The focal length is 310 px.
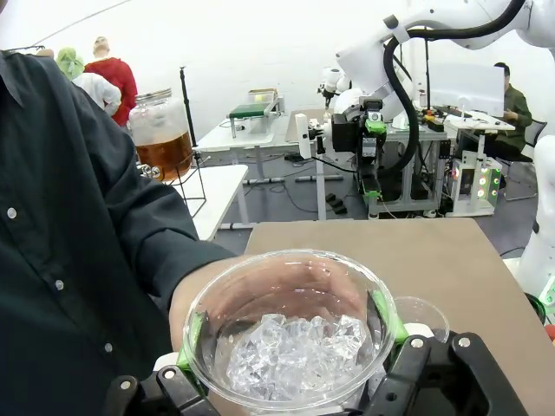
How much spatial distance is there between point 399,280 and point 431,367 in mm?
520

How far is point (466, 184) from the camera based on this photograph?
225.9 cm

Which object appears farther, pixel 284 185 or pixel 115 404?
pixel 284 185

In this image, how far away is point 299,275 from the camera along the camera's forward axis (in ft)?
0.536

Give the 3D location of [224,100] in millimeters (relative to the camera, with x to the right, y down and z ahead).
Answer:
(-603, -1254, 3332)

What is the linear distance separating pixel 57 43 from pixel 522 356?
5.261 metres

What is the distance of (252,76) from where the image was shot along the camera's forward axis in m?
3.173

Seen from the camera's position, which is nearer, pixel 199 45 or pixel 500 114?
pixel 500 114

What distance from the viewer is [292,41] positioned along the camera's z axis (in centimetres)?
295.3

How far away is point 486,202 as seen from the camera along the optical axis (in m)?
2.283

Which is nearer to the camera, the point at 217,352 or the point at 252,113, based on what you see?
the point at 217,352

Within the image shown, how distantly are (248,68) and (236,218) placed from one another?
1666 mm

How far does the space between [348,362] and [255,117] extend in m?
2.273

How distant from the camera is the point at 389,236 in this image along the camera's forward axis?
0.705 m

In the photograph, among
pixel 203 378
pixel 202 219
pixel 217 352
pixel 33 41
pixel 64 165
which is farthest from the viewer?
pixel 33 41

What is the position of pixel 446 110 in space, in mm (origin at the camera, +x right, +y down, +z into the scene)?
(1406, -860, 2280)

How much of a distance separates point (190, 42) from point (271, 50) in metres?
0.928

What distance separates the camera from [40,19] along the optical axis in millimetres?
3002

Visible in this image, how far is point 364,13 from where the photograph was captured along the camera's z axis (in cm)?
272.0

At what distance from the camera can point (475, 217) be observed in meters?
2.284

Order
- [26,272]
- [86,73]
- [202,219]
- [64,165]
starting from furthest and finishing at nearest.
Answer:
1. [86,73]
2. [202,219]
3. [64,165]
4. [26,272]

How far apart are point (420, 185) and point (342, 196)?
28.38 inches

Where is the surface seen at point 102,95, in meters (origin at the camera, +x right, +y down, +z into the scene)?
(-1.398, -0.936, 2.116)
